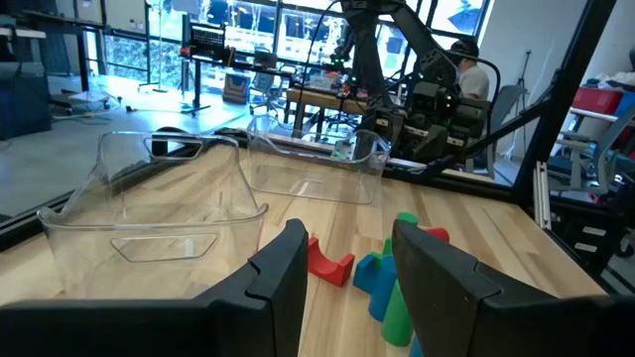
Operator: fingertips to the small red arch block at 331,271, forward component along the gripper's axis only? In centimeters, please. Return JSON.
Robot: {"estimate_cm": 22}
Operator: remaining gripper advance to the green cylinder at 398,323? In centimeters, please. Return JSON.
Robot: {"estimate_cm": 13}
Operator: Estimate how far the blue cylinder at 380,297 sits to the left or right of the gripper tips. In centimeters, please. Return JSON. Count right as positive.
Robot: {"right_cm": 5}
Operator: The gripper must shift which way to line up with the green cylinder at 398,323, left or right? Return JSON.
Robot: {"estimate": "right"}
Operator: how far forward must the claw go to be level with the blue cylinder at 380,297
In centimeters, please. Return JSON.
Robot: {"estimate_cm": 17}
